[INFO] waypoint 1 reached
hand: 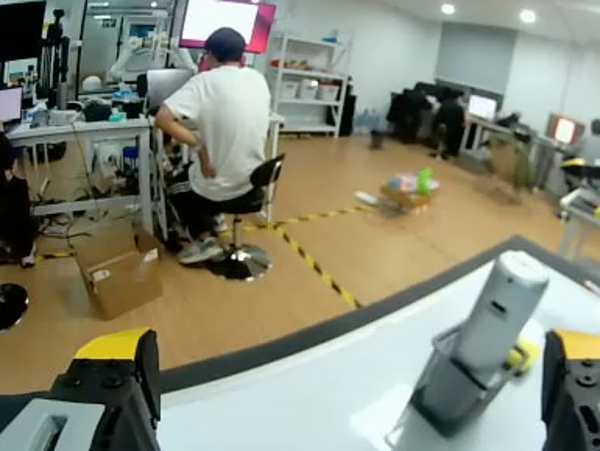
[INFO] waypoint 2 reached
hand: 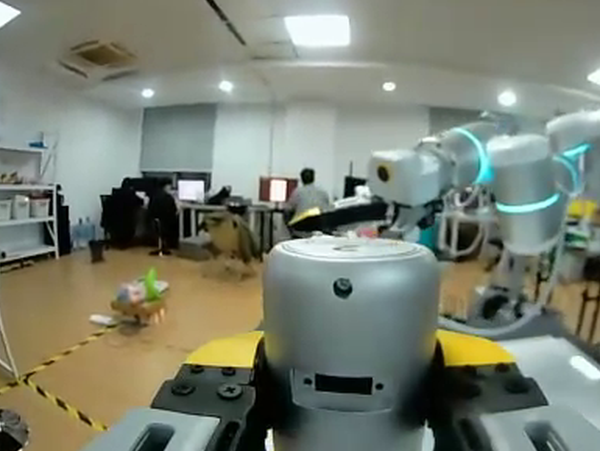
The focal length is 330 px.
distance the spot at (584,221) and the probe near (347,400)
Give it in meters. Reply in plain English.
Measured point to point, the spot at (584,221) and the probe near (347,400) are 4.87 metres apart.
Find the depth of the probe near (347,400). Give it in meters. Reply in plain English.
The probe near (347,400) has a depth from the camera of 0.07 metres.
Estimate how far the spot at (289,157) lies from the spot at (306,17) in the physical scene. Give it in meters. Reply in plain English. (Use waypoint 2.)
The Euclidean distance from the spot at (306,17) to the spot at (289,157) measures 2.48 metres.
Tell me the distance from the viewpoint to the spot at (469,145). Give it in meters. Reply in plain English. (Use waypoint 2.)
The distance between the camera and the spot at (469,145) comes out to 0.44 metres.
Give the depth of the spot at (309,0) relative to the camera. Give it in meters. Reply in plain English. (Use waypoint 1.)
The estimated depth of the spot at (309,0) from the camera is 4.05 metres.
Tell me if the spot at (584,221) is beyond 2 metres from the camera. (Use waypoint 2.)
yep
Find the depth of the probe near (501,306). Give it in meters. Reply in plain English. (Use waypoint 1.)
From the lens, the probe near (501,306) is about 0.21 metres away.
